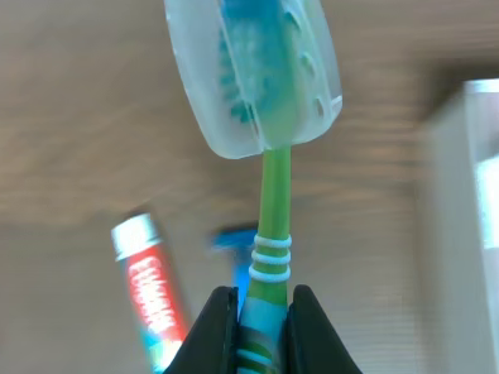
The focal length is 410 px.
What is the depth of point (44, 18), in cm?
33.6
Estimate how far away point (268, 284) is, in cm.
8.1
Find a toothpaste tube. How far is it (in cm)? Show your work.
Pixel: (138, 240)
Opposite edges: (131, 300), (174, 286)
Size in pixels = √((174 - 131)² + (300 - 286)²) = 45 px
True size ≈ 2.9 cm
Depth = focal length × true size / size in pixels = 410 × 2.9 / 45 = 26.4 cm
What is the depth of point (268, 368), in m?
0.07
